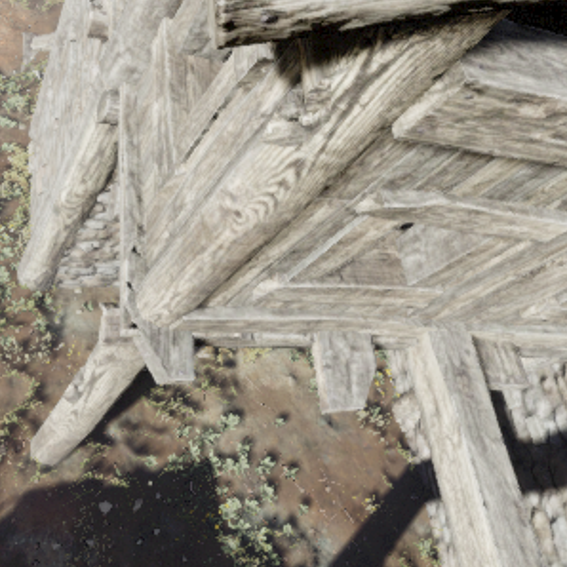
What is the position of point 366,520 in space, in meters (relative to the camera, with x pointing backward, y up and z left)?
(-8.49, -2.91, -1.03)

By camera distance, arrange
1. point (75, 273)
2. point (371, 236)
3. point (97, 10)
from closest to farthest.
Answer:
point (371, 236)
point (97, 10)
point (75, 273)

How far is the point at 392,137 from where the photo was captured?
259cm

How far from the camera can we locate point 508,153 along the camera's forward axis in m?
2.73

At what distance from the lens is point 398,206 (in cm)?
302

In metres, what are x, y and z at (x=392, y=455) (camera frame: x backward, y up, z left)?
(-8.96, -2.25, -1.47)

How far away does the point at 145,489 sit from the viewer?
7.79 meters

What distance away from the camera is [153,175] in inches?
177

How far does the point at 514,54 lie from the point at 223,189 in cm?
150

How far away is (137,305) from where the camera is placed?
4339 millimetres

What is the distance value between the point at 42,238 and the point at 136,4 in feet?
12.4

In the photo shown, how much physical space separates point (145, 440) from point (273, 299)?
4.61 meters

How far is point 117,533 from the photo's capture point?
7.46 m

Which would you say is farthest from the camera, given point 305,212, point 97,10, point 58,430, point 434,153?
point 58,430

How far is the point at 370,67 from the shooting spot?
2151 millimetres

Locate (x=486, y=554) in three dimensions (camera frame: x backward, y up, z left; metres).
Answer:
(-4.83, -1.86, -1.42)

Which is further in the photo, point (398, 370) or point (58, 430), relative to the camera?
point (398, 370)

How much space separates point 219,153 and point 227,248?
543 millimetres

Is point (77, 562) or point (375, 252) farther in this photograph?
point (77, 562)

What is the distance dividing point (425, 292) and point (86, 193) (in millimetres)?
3835

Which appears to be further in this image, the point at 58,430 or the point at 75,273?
the point at 75,273

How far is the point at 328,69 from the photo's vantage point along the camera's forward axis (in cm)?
226

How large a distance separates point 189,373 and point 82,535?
4.01 metres
